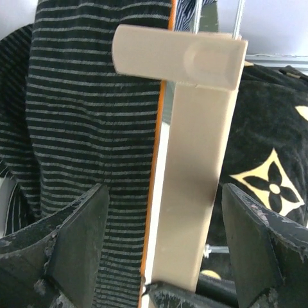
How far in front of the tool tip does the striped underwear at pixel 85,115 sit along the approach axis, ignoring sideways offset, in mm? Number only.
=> 28
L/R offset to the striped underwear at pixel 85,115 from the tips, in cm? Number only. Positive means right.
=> -4
